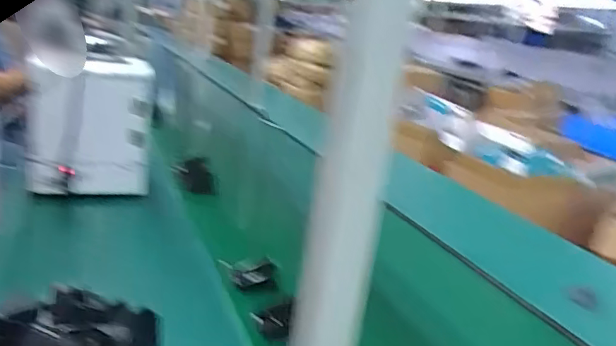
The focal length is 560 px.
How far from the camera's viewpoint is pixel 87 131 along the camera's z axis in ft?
3.068

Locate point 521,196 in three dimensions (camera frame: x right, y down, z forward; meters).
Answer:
(0.853, 0.094, 2.227)

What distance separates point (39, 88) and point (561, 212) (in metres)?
1.940

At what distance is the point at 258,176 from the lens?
2.028m

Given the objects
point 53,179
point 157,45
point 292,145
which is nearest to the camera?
point 53,179

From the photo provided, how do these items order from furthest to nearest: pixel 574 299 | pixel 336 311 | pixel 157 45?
pixel 157 45 > pixel 336 311 > pixel 574 299

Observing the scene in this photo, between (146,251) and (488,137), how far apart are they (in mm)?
1596

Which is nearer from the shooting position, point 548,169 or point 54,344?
point 54,344

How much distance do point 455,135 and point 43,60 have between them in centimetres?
172.1

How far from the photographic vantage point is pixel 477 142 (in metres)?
2.224

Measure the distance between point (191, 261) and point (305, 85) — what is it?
5.549 feet

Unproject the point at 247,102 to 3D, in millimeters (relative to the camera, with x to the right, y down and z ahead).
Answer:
(-207, -241, 1915)

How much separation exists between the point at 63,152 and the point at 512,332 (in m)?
0.822

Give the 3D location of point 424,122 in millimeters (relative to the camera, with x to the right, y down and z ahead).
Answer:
(485, -211, 2326)

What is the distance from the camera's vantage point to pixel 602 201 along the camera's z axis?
2119 mm

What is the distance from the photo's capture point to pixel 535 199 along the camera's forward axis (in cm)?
221.3

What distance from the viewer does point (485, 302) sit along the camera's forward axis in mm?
1042

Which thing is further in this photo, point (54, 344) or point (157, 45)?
point (157, 45)

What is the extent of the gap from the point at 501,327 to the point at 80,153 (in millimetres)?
788

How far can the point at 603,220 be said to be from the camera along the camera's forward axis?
2112 millimetres

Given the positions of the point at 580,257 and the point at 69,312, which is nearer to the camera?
the point at 69,312

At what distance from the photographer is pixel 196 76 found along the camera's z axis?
2.160m

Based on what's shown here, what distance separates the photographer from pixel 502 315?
0.999 metres
